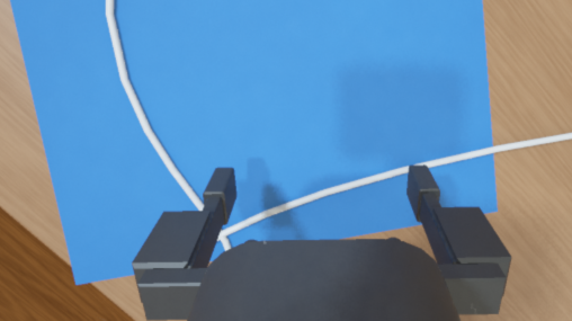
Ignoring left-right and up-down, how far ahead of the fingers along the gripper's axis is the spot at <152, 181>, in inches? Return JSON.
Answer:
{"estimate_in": 1.0}
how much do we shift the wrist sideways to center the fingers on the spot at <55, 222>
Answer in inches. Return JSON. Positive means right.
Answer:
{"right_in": -4.8}
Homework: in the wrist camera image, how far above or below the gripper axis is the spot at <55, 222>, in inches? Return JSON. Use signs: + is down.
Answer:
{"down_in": 1.2}
